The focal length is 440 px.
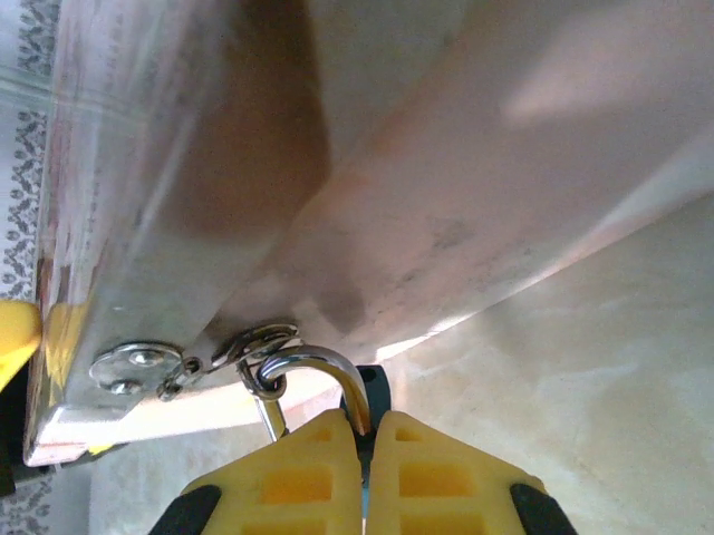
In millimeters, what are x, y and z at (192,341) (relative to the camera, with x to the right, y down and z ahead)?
(-31, 13, 81)

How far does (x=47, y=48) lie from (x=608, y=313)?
0.736 meters

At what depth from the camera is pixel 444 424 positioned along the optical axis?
0.118 metres

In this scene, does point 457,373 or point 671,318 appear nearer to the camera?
point 671,318

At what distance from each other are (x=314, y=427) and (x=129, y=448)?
1.274 feet

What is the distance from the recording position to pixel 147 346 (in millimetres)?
74

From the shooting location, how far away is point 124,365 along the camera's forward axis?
0.077 metres

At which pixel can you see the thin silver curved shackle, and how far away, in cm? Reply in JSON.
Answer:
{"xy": [325, 356], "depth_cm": 8.4}

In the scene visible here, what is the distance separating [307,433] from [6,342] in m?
0.110

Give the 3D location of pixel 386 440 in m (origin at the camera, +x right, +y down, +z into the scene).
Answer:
(0.005, 0.030, 0.078)

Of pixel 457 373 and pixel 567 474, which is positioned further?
pixel 457 373

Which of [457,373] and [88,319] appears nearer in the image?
[88,319]

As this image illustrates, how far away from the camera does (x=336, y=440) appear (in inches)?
3.05

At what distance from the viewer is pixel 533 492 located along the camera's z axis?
6.2 cm

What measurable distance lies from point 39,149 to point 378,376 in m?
0.738

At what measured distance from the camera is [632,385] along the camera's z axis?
8.3 cm

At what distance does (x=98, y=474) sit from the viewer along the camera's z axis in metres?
0.495

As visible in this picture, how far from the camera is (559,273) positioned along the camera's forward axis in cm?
9.6
